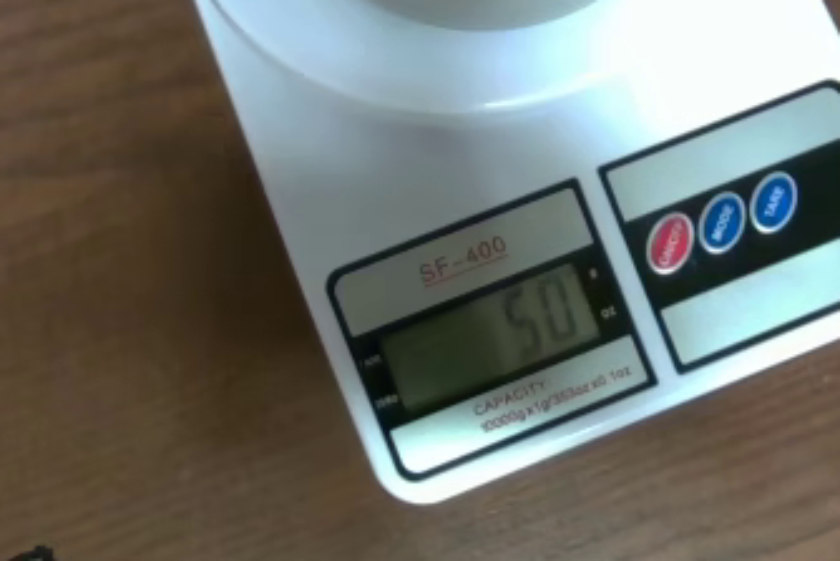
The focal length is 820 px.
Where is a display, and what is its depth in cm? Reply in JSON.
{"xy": [519, 325], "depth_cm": 20.4}
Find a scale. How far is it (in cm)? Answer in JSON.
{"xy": [592, 207], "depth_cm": 20.6}
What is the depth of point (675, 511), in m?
0.21
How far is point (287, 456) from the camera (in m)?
0.21
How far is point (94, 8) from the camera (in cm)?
23.0
